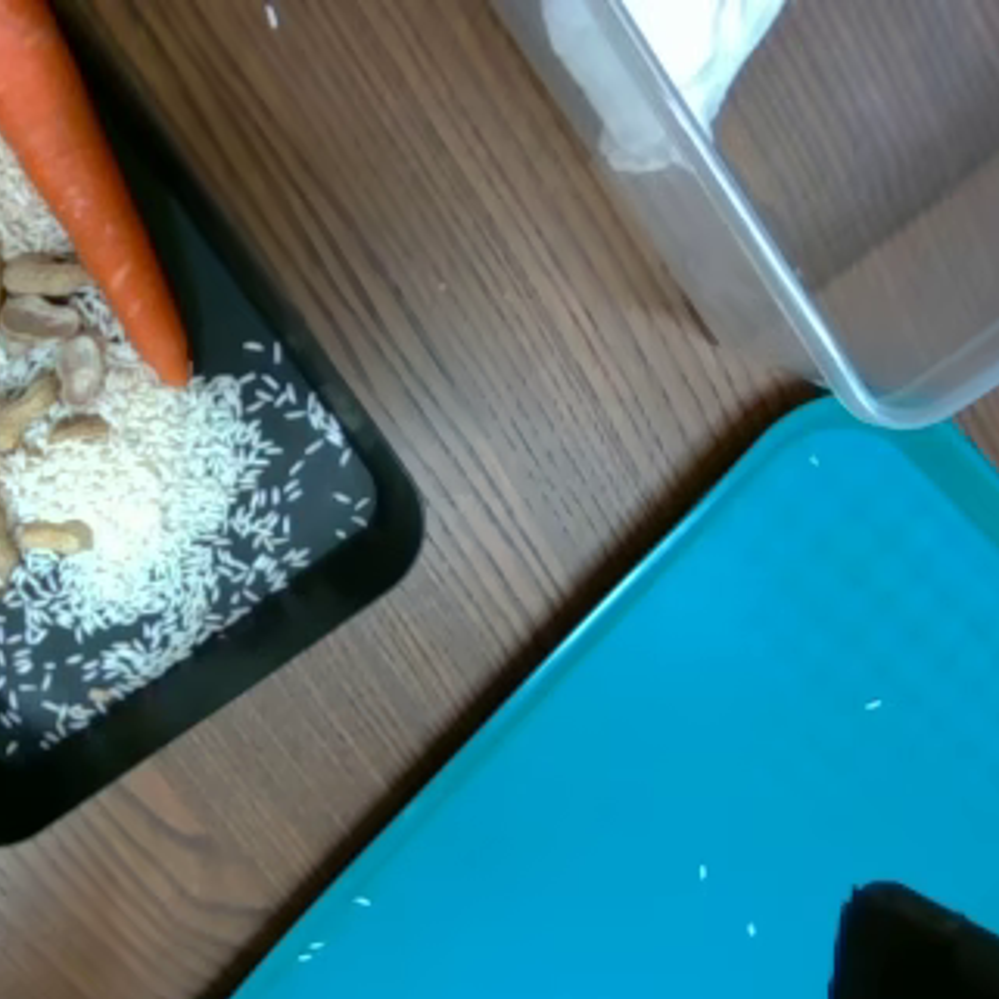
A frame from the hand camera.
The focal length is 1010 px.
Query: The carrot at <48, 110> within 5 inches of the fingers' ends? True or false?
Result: False.
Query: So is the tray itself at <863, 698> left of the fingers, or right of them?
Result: right
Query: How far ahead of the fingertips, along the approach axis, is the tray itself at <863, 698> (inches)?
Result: 10
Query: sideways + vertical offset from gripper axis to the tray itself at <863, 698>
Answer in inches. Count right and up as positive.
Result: [8, -6]
